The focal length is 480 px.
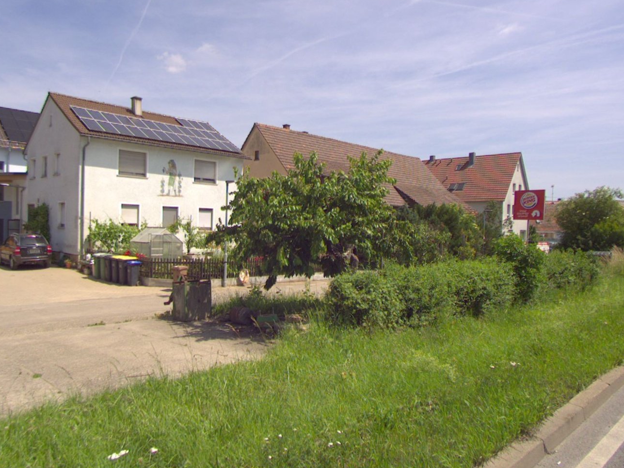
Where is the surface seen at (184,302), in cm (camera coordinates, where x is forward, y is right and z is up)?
(1116, -305, -157)

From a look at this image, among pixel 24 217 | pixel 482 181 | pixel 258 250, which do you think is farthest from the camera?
pixel 482 181

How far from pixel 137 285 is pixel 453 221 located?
21.7 m

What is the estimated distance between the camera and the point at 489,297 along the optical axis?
38.6 feet

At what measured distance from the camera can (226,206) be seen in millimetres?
11185

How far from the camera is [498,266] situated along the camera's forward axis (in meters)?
12.3

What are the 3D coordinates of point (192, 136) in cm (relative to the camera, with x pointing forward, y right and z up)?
(2885, -735, 577)

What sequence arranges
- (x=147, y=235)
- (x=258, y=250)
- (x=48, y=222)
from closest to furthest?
1. (x=258, y=250)
2. (x=147, y=235)
3. (x=48, y=222)

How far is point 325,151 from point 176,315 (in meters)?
32.3

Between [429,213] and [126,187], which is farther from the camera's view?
[429,213]

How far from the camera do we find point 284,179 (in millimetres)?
9353

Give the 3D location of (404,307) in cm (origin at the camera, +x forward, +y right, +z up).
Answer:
(858, 157, -122)

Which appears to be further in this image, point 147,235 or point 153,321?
point 147,235

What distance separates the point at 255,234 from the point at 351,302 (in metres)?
2.50

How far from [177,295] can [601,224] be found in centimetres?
3001

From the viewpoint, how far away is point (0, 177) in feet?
90.1

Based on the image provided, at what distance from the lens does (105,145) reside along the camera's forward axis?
936 inches

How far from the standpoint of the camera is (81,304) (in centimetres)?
1351

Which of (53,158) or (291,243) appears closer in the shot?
(291,243)

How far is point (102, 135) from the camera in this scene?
23.2 meters

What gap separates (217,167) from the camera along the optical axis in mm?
29278

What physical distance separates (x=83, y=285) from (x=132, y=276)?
1.96 metres

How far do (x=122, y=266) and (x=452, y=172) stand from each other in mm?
54903
